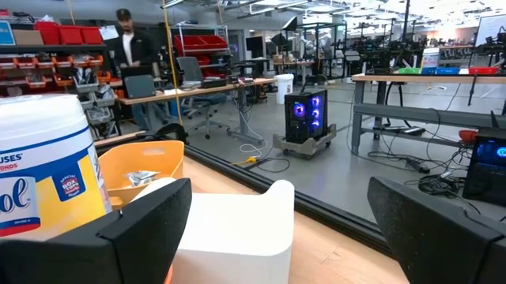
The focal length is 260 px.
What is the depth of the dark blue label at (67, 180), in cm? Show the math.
Real span ≈ 1.9 cm
Endpoints: (64, 169), (74, 197)
Span in pixels = √((74 - 64)² + (197 - 169)²) = 30 px
Distance = focal length · real span / span in pixels = 260 · 1.9 / 30 = 16.5 cm
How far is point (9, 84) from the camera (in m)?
2.194
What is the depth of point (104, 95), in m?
2.380
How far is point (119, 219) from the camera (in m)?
0.068
